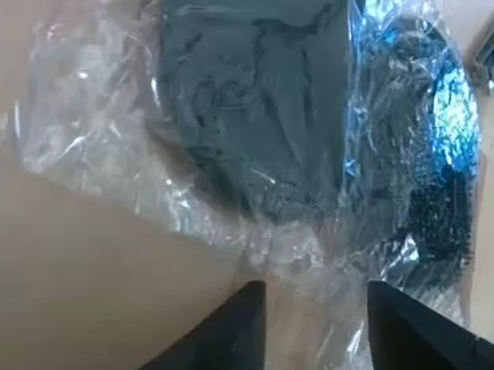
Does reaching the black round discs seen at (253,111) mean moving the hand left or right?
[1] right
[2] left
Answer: 2
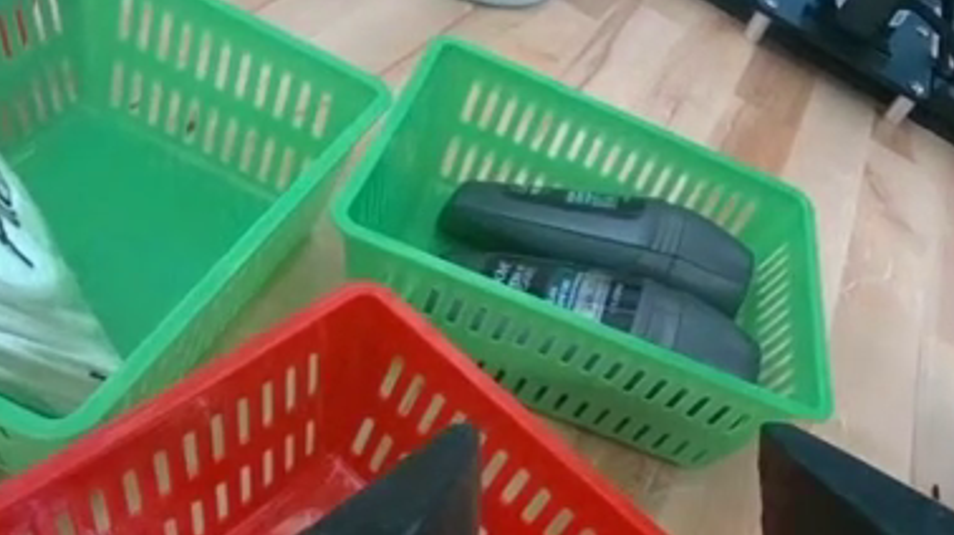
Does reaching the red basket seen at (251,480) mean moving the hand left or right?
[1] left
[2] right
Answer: 1
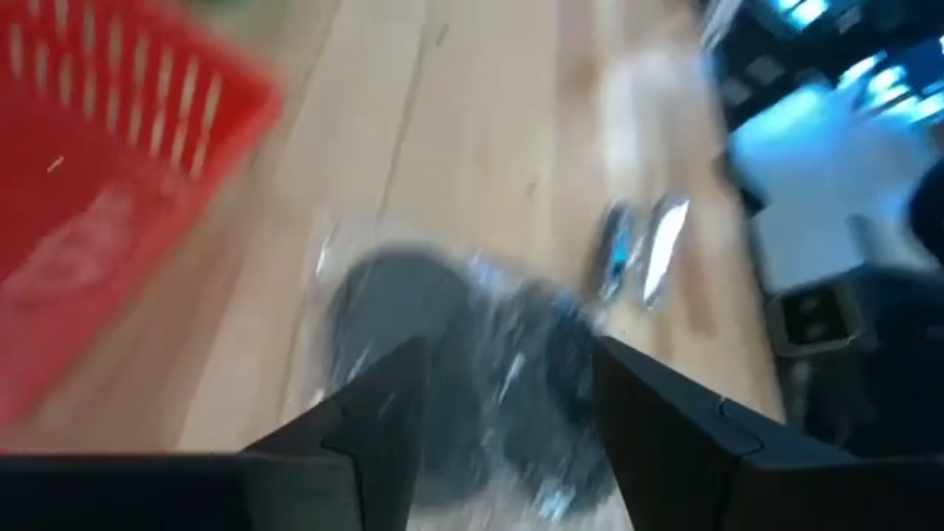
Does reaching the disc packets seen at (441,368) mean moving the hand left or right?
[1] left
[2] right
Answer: 1
